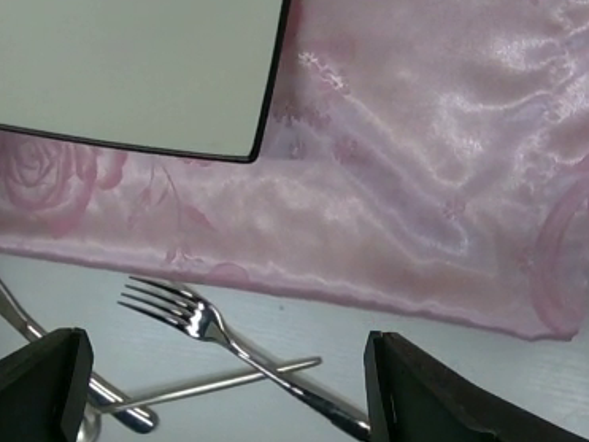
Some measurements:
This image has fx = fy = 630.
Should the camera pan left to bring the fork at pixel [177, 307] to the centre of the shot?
yes
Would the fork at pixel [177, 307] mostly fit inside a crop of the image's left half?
yes
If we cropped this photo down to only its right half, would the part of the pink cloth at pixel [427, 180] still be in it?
yes
